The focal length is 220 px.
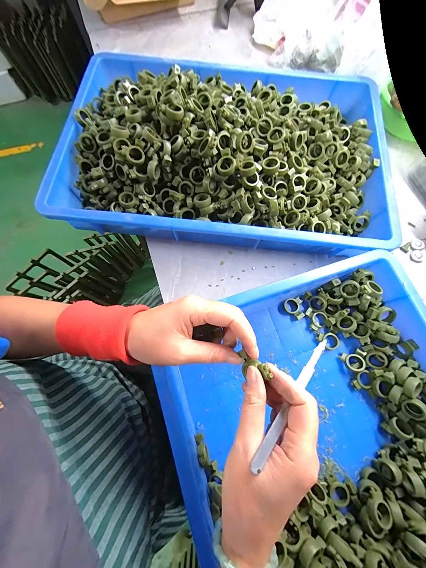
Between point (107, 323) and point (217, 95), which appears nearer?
point (107, 323)

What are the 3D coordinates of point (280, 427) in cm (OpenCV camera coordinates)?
(5.8, 12.2, 18.3)

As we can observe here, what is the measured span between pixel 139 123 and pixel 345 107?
428 mm

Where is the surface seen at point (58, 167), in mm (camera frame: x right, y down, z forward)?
(-249, -188, 347)

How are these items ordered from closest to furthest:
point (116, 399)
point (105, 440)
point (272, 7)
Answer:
point (105, 440), point (116, 399), point (272, 7)

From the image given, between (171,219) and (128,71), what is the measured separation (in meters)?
0.368

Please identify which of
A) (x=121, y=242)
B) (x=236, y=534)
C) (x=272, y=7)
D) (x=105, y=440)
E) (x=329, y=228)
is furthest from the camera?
(x=121, y=242)

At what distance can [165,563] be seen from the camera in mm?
834

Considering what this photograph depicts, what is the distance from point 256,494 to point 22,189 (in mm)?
1920

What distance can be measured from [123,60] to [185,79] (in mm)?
174

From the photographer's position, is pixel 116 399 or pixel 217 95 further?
pixel 217 95

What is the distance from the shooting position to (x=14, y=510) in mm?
145

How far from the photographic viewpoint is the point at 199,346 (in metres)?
0.212

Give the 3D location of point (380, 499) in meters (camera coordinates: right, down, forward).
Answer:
(0.204, 0.263, 0.262)

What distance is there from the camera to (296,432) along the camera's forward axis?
171mm

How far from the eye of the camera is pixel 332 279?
34.0 cm

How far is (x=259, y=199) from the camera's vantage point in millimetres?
332

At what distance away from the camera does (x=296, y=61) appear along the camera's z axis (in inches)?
20.48

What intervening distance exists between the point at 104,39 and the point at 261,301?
78.5 centimetres

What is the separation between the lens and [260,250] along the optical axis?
39.8cm

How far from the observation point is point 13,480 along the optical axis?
15.3 cm

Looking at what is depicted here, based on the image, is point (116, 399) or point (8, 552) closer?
point (8, 552)

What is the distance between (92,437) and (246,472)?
0.207m
